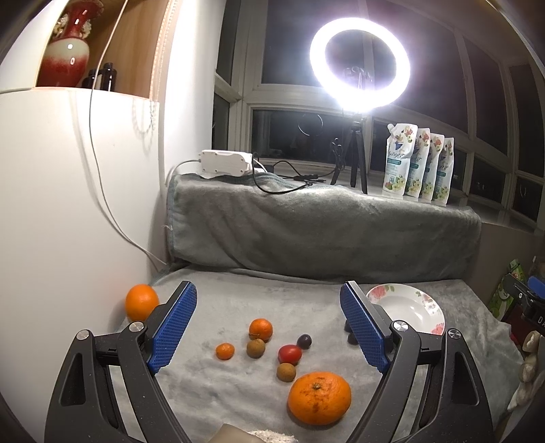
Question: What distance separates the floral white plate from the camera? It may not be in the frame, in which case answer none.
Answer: Approximately 317 mm.

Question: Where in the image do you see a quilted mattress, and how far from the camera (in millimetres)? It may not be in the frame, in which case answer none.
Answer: none

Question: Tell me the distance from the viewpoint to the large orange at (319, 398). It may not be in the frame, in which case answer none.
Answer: Approximately 160 mm.

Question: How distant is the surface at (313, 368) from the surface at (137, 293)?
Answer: Approximately 304 mm.

